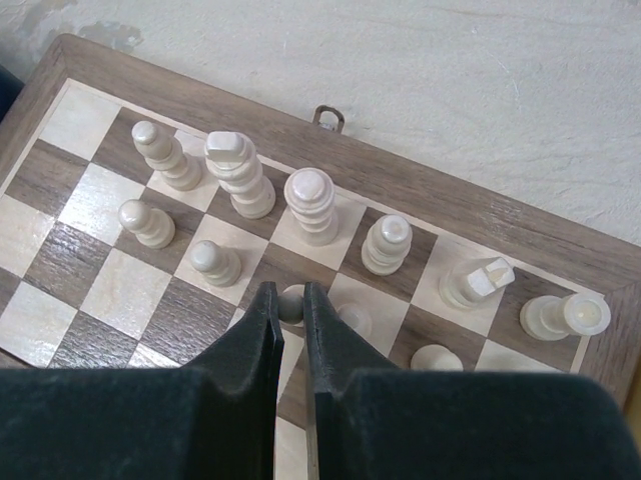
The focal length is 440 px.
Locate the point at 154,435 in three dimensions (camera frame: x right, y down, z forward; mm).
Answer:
(-12, 14, 30)

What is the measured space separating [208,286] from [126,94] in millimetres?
101

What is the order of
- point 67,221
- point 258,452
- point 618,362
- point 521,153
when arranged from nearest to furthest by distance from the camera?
point 258,452 < point 618,362 < point 67,221 < point 521,153

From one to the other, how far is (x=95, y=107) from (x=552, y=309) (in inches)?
8.22

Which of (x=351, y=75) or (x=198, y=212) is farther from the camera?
(x=351, y=75)

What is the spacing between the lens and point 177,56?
0.231 m

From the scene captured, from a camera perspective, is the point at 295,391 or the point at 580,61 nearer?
the point at 295,391

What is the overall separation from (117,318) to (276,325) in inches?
3.99

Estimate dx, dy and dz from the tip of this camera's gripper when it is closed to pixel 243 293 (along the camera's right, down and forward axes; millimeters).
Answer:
(-21, 4, 25)

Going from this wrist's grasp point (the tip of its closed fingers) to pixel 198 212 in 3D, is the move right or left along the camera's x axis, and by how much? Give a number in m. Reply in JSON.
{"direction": "left", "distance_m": 0.042}

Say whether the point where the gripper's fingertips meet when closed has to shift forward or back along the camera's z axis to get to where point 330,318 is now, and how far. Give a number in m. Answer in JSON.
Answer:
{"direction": "back", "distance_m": 0.042}

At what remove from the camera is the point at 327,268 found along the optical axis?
0.575 feet

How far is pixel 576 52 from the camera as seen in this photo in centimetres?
22.0

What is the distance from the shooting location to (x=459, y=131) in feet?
0.698

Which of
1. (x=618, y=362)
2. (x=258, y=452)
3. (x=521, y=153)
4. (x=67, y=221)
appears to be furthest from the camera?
(x=521, y=153)

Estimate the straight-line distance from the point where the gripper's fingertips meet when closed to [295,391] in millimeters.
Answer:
43

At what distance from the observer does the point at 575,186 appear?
8.02 inches

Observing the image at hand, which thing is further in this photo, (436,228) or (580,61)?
(580,61)

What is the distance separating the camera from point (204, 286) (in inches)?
6.91

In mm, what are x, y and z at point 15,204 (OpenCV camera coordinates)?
(-138, -16, 188)

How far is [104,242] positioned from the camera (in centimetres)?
18.2

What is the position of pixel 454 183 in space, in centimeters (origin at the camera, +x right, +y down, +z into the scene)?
(5.4, -2.3, 18.1)

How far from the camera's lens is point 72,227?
0.605ft

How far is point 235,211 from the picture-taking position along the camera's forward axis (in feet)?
0.600

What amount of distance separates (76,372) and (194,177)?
157 mm

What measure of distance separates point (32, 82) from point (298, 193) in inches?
6.42

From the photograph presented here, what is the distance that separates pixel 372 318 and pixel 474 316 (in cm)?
3.9
